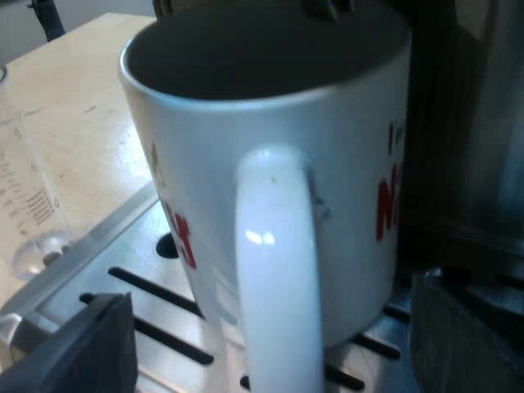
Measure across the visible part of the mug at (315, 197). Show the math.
True span ≈ 7.1 cm
Endpoints: (160, 197), (399, 197)
Span in pixels = 399 - 160 = 239 px
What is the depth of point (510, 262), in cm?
18.9
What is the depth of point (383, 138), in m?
0.13
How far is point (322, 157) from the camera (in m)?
0.12
